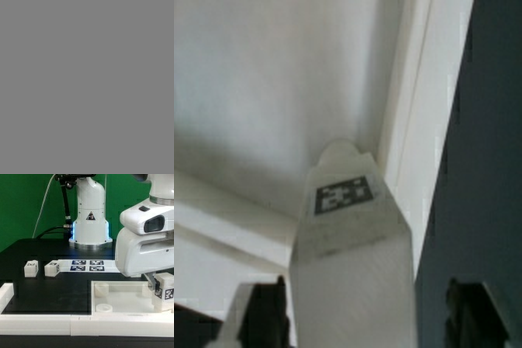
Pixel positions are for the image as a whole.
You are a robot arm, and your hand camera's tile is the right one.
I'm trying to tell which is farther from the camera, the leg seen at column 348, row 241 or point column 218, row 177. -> point column 218, row 177
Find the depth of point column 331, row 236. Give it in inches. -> 2.6 inches
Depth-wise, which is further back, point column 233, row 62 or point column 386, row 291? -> point column 233, row 62
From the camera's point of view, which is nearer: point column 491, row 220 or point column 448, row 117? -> point column 448, row 117
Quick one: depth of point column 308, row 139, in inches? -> 5.7 inches
